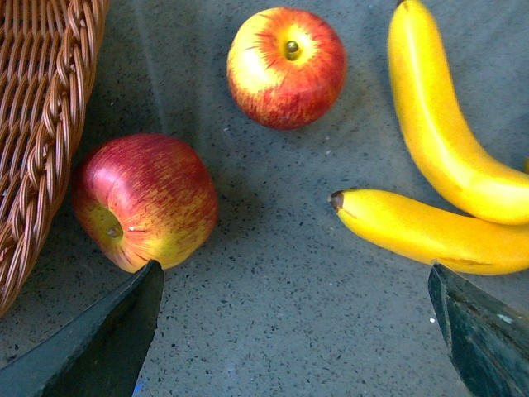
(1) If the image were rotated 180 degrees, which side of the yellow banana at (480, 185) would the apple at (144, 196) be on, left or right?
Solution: right
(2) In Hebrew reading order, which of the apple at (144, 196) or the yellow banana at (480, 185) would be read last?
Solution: the apple
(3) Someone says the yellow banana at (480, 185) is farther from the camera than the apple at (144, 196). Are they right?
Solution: yes
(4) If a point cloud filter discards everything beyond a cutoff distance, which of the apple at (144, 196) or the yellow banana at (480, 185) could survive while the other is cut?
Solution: the apple
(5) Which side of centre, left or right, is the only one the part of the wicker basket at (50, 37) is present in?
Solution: left
